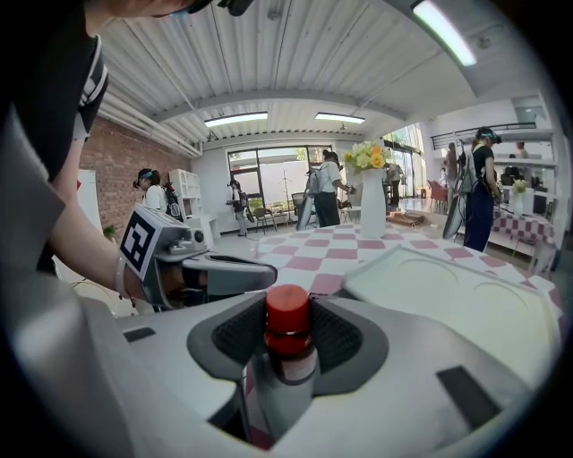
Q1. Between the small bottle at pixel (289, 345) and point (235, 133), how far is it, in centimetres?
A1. 458.9 cm.

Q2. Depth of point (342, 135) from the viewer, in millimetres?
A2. 3962 mm.

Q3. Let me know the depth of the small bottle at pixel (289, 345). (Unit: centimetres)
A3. 8.4 cm.

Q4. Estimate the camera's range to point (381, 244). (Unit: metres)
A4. 0.375 m.

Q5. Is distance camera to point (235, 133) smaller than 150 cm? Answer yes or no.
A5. No.

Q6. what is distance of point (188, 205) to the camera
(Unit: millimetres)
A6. 3281 mm.

